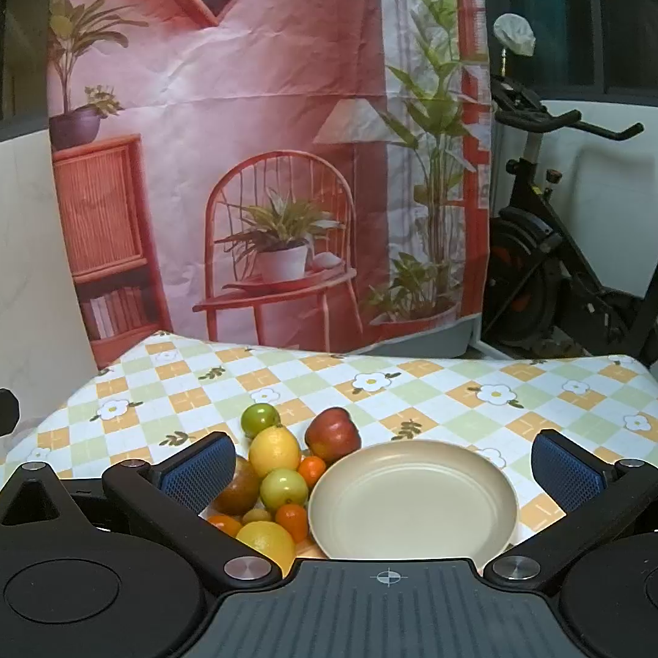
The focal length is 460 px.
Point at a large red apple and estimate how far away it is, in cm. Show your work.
Position in the image: (331, 436)
Edges: (308, 447), (353, 423)
Apparent size = √((353 - 308)² + (447 - 423)²) = 51 px
True size ≈ 5.4 cm
Distance from the camera = focal length · true size / apparent size = 460 · 5.4 / 51 = 48.7 cm
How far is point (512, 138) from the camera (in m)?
1.44
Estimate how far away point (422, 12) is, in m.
1.08
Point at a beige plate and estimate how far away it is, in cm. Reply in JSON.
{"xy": [399, 499], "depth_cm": 43.4}
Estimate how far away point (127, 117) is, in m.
0.81
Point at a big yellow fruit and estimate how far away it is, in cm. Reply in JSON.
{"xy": [273, 450], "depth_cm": 44.2}
